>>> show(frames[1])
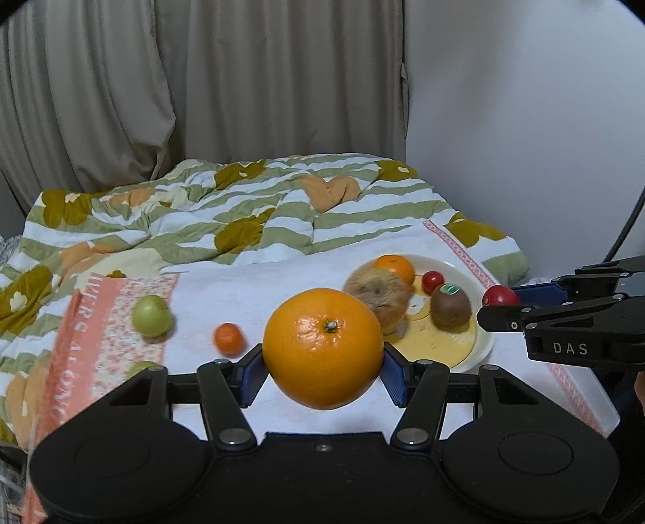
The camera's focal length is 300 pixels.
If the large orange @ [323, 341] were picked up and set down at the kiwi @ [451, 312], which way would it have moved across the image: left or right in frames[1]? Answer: right
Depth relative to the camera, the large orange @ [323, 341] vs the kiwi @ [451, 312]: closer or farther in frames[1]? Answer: closer
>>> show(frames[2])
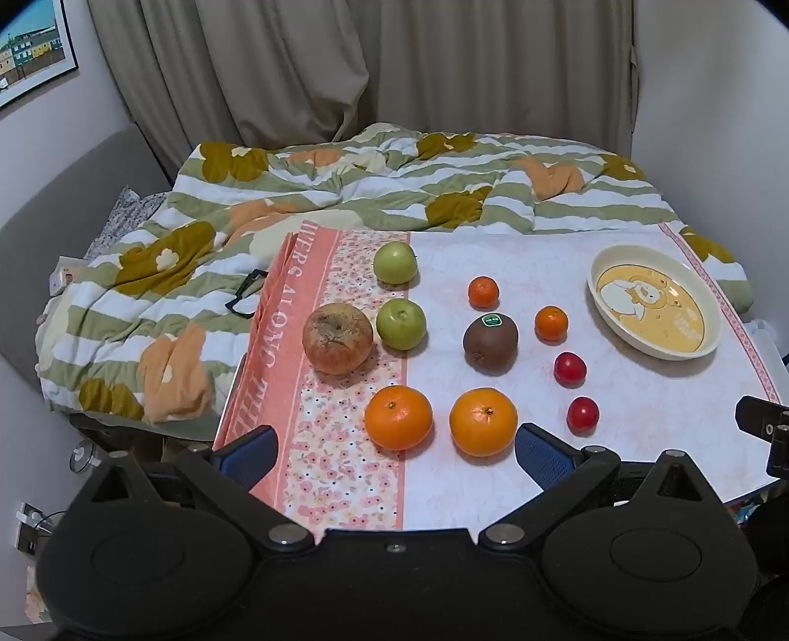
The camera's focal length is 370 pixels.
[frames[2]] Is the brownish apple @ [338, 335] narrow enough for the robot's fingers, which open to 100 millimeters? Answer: yes
